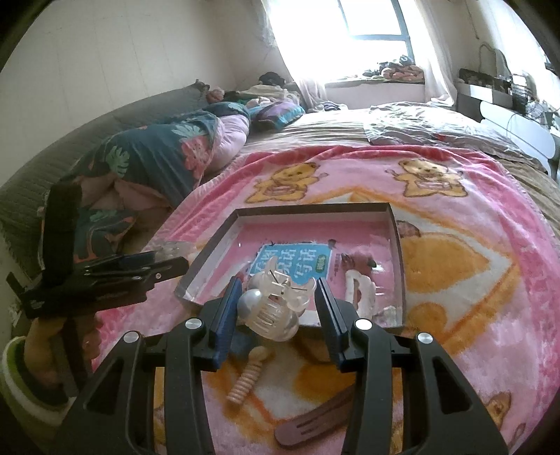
checking depth order, the surface at [407, 332] or the surface at [400, 214] nearer the camera? Tell me briefly.
Answer:
The surface at [407, 332], I think.
checking depth order, the surface at [151, 117] or the surface at [219, 89] nearer the camera? Tell me briefly.
Answer:
The surface at [151, 117], I think.
checking depth order, the surface at [455, 228] or the surface at [344, 125] nearer the camera? Tell me briefly.
Answer:
The surface at [455, 228], I think.
